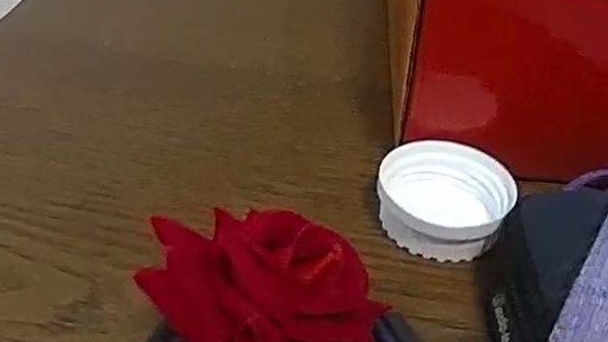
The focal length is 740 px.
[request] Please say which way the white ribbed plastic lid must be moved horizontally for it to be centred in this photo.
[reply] left
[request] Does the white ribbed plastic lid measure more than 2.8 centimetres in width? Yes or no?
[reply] Yes.
